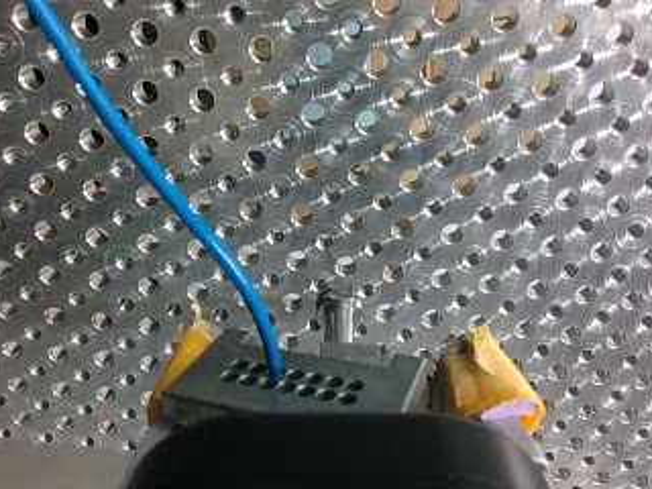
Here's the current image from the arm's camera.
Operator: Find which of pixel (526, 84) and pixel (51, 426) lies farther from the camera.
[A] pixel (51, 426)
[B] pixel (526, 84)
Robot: A
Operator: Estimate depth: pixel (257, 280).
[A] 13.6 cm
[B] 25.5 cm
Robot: B
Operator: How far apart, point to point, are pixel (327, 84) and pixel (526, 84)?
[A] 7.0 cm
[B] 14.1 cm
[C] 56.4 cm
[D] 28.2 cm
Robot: A
